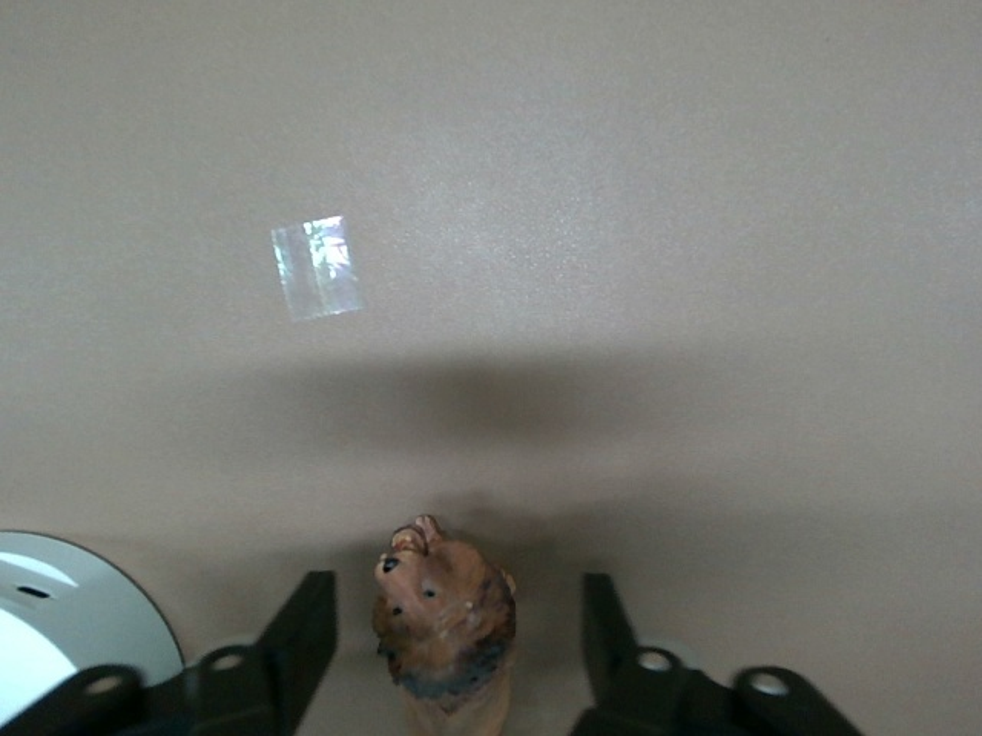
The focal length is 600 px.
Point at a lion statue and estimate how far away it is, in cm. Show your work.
Location: (444, 615)
Endpoints: (373, 624), (516, 624)
Apparent size = 516 - 373 = 143 px
Real size: about 3.4 cm
Depth = focal length * real size / apparent size = 600 * 3.4 / 143 = 14.3 cm
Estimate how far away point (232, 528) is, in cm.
19.5
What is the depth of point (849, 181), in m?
0.18
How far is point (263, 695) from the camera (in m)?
0.10
